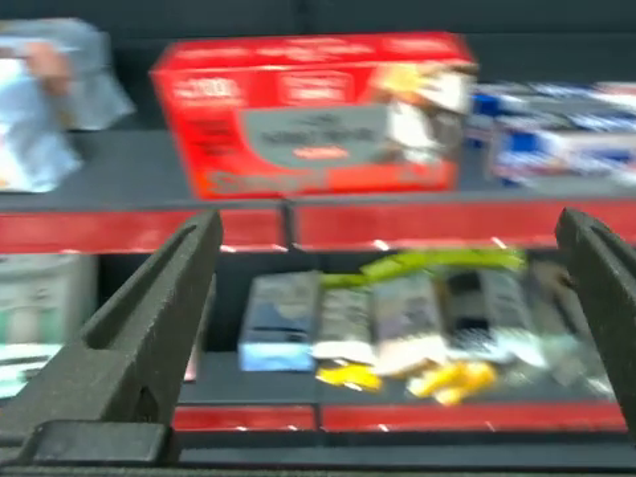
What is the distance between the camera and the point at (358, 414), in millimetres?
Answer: 667mm.
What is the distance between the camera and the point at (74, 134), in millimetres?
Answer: 513mm.
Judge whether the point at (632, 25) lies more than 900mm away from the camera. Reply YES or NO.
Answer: NO.
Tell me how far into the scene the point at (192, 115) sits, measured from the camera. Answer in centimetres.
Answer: 34.6cm.
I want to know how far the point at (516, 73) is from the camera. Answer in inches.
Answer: 21.5in.
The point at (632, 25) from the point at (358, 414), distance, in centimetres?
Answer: 65.7cm.
